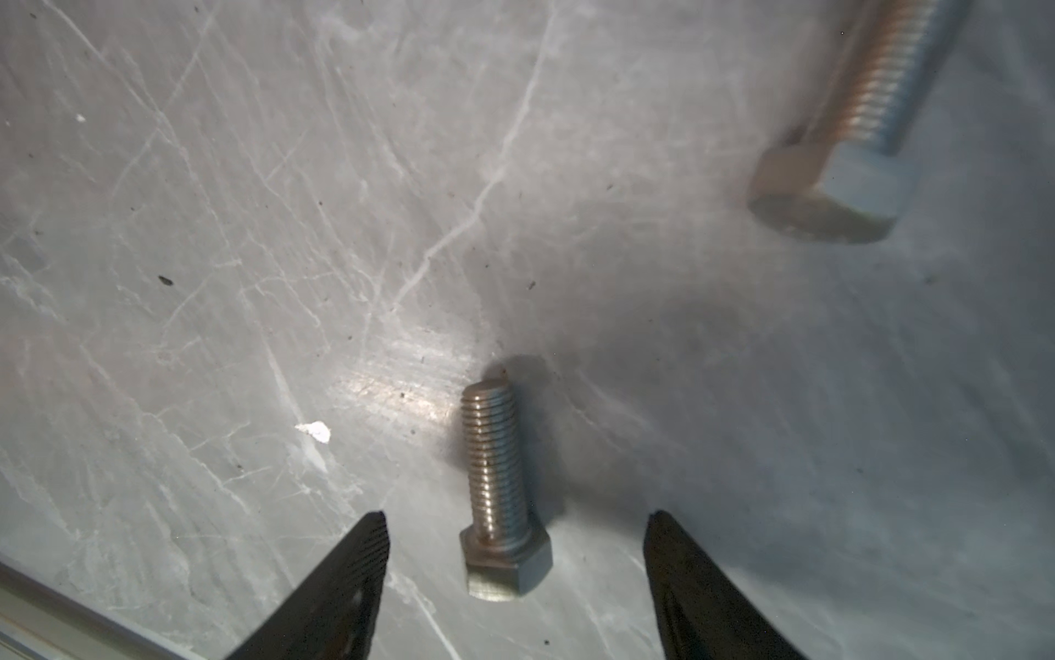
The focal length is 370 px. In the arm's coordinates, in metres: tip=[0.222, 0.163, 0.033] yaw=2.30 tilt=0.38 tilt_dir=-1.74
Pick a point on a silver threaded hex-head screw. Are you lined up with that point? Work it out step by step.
Silver threaded hex-head screw: pixel (507, 551)
Where the gripper would land: (514, 521)
Error right in the picture ≈ -0.001 m
Error up in the picture ≈ -0.007 m
Picture right, in the arm's axes = (cos(yaw), sin(yaw)) = (cos(2.30), sin(2.30)) = (-0.666, 0.746)
Picture up, in the arm's axes = (-sin(yaw), cos(yaw)) = (-0.746, -0.666)
Move = error right · picture right + error up · picture up = -0.001 · (-0.666, 0.746) + (-0.007) · (-0.746, -0.666) = (0.006, 0.004) m
New position = tip + move = (0.222, 0.163) + (0.006, 0.004) = (0.228, 0.167) m
Distance to move = √(0.006² + 0.004²) = 0.007 m
Lined up (within 0.02 m)? 0.007 < 0.02, so yes
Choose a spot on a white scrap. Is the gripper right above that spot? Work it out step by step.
White scrap: pixel (316, 429)
Where the gripper would land: (514, 521)
Error right in the picture ≈ -0.073 m
Error up in the picture ≈ 0.009 m
Picture right, in the arm's axes = (cos(yaw), sin(yaw)) = (cos(2.30), sin(2.30)) = (-0.666, 0.746)
Picture up, in the arm's axes = (-sin(yaw), cos(yaw)) = (-0.746, -0.666)
Move = error right · picture right + error up · picture up = -0.073 · (-0.666, 0.746) + 0.009 · (-0.746, -0.666) = (0.042, -0.060) m
New position = tip + move = (0.222, 0.163) + (0.042, -0.060) = (0.264, 0.103) m
Distance to move = √(0.042² + (-0.060)²) = 0.073 m
Lined up (within 0.02 m)? 0.073 ≥ 0.02, so no
